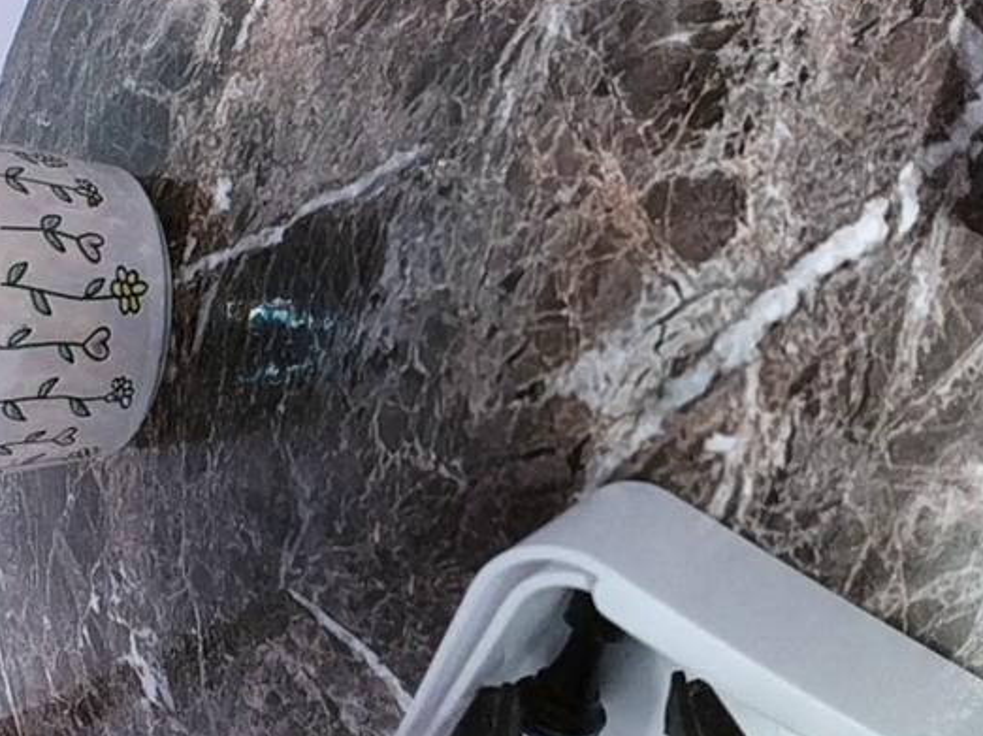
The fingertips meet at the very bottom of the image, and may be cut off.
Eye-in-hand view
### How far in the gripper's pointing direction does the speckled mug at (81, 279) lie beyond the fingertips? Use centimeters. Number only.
5.2

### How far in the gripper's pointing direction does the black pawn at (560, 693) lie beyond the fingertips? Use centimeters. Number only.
0.8

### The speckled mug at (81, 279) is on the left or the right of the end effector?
left

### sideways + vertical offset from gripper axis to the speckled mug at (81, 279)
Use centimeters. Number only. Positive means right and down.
-11.7, -5.8

